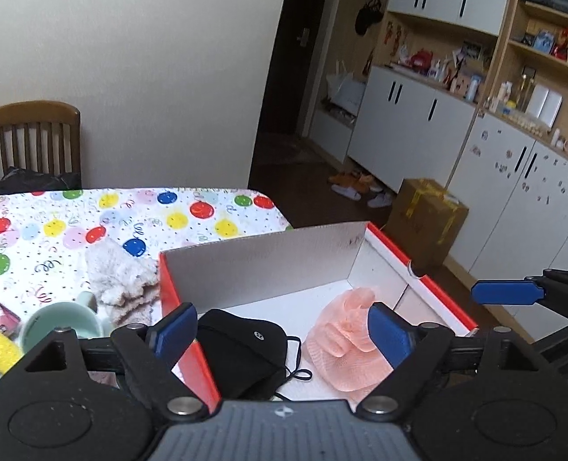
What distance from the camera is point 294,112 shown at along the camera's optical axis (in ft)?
10.17

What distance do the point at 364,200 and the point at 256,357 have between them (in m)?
2.22

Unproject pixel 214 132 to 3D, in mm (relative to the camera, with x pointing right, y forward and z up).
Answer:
(-282, 1285, 395)

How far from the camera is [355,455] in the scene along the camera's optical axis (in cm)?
4.5

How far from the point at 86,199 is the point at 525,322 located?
1.96 metres

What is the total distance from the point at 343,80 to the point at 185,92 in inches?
79.48

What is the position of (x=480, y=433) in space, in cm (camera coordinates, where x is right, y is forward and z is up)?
(3.6, 4.4, -3.7)

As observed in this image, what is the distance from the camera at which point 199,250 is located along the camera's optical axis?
1.096 ft

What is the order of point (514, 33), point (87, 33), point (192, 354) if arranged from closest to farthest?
point (192, 354), point (87, 33), point (514, 33)

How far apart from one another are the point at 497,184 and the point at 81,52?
2.00m

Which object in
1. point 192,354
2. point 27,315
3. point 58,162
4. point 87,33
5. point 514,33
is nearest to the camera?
point 192,354

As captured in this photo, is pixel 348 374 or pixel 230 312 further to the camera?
pixel 230 312

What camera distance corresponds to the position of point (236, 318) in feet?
1.22

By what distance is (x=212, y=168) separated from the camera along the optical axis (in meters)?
1.38

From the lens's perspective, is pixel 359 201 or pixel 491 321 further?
pixel 359 201

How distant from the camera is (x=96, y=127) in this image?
3.425 feet

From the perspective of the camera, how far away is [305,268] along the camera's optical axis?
43.4cm

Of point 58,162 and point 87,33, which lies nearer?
point 87,33

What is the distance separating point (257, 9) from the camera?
104.6 centimetres

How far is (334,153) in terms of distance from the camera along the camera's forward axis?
2823mm

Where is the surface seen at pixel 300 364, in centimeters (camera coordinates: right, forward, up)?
(1.9, 36.0, -15.4)

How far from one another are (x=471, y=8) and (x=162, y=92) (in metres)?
1.79

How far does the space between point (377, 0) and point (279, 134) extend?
5.384ft
